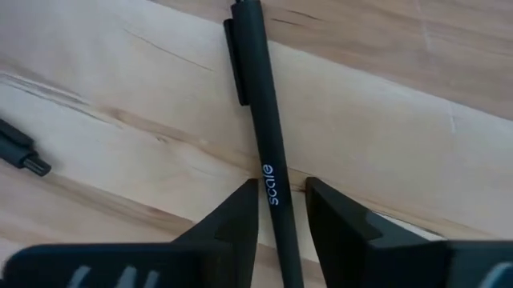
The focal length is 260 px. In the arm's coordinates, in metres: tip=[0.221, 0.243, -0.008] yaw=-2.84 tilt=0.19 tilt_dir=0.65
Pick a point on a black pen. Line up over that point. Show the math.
Black pen: at (268, 152)
Where the gripper would land: (286, 188)
Gap right in the picture ≈ -0.008 m
Gap up in the picture ≈ 0.018 m
Picture right, in the arm's axes = (cos(yaw), sin(yaw)) = (cos(-2.84), sin(-2.84)) = (-0.955, -0.297)
Picture up, in the arm's axes = (-sin(yaw), cos(yaw)) = (0.297, -0.955)
Move = gap right × picture right + gap up × picture up = -0.008 × (-0.955, -0.297) + 0.018 × (0.297, -0.955) = (0.013, -0.015) m
Goal = tip + move = (0.221, 0.243) + (0.013, -0.015) = (0.234, 0.228) m
Distance to move = √(0.013² + (-0.015)²) = 0.01985 m
Lined up before moving (within 0.02 m)? 0.01985 < 0.02, so yes
